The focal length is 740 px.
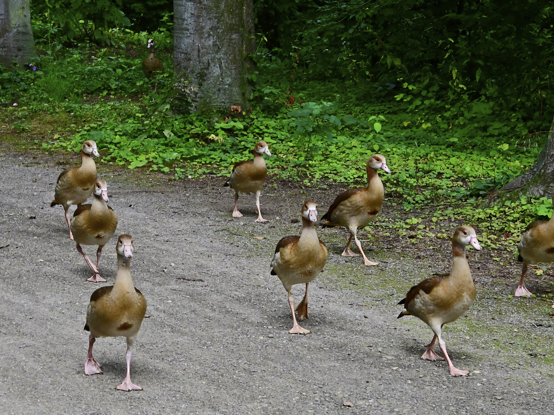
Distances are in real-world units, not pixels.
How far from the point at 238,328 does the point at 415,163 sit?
6.25m

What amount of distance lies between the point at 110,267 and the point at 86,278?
1.72ft

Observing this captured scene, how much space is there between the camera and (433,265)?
25.2 feet

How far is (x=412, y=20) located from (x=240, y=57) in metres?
4.53

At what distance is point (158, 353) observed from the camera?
5622mm

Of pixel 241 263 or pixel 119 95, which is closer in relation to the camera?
pixel 241 263

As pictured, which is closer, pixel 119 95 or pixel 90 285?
pixel 90 285

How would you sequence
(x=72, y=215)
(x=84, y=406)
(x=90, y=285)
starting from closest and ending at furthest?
(x=84, y=406) → (x=90, y=285) → (x=72, y=215)

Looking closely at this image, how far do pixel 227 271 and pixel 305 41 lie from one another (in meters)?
10.9

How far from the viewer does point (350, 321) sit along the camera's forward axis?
6.33 metres

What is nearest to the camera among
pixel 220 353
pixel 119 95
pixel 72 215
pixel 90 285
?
pixel 220 353

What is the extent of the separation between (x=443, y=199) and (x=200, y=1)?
5406 millimetres

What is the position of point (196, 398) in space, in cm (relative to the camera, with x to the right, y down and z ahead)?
(-54, 126, 488)

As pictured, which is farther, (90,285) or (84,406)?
(90,285)

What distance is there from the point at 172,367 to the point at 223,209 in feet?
15.3

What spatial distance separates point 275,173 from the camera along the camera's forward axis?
1149cm

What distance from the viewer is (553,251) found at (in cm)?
669

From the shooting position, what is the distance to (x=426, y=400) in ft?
16.0

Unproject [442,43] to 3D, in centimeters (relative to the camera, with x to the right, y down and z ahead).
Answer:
(338, -336, 1504)

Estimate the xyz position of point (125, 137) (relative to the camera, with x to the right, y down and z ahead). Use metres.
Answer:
(-2.65, -1.23, 12.94)

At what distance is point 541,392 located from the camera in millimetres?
5010

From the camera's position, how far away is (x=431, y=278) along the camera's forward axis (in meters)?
5.51

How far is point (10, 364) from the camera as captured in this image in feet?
17.3
